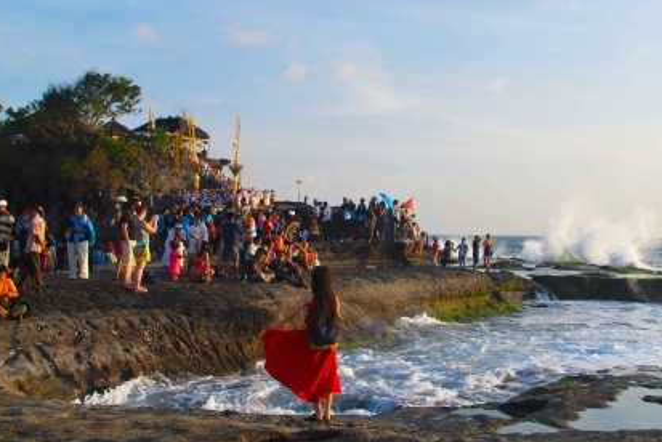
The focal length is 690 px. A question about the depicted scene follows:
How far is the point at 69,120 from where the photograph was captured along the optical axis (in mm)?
32159

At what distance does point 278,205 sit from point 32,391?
68.2 feet

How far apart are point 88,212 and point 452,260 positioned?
1747cm

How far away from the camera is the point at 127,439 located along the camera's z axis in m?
6.04

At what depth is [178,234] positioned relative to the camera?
18.2 m

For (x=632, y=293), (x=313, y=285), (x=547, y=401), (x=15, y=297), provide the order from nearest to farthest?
(x=313, y=285) → (x=547, y=401) → (x=15, y=297) → (x=632, y=293)

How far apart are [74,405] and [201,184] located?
91.5 feet

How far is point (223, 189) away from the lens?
109 ft

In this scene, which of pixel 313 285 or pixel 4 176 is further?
pixel 4 176

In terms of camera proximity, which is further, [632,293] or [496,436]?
[632,293]

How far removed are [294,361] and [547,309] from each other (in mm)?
20456

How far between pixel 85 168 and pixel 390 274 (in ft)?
48.1

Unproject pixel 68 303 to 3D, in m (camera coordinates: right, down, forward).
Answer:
(-4.87, 1.53, 13.29)

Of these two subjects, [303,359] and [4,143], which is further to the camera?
[4,143]

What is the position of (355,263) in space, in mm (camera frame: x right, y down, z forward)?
(930, 1606, 26003)

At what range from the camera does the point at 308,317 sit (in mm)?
7392

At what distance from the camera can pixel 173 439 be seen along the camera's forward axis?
19.6ft

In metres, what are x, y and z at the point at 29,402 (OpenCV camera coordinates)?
(-3.48, 2.11, 8.36)

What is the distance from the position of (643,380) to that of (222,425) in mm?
7887

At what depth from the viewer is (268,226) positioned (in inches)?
810

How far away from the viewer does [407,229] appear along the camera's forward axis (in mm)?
28382

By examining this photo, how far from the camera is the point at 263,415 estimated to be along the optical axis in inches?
321

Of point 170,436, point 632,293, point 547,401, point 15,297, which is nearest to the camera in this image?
point 170,436
